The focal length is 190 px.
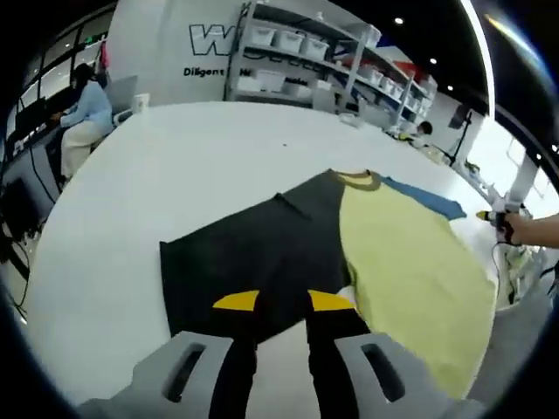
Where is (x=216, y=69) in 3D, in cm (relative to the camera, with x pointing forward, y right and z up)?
(174.6, -84.7, 176.3)

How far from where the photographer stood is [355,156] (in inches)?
18.23

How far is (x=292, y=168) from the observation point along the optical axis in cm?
32.5

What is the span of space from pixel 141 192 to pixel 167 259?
0.419 ft

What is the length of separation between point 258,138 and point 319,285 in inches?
14.19

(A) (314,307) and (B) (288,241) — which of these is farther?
(B) (288,241)

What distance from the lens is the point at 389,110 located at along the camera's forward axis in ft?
10.007

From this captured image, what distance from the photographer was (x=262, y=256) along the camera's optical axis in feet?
0.558

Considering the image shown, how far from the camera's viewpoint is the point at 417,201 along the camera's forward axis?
13.66 inches

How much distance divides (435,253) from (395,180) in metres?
0.241

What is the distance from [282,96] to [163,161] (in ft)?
6.495

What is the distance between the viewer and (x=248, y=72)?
6.348 feet

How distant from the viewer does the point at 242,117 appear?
547 millimetres

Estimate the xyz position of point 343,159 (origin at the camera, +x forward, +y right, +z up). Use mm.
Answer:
(422, 147, 119)

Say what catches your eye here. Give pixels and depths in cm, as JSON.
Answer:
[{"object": "table", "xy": [175, 166], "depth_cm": 26.1}, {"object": "garment", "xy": [349, 253], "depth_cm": 18.9}]

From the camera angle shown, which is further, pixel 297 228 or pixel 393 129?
pixel 393 129

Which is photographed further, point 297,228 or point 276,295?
point 297,228

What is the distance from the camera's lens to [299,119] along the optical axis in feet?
2.225
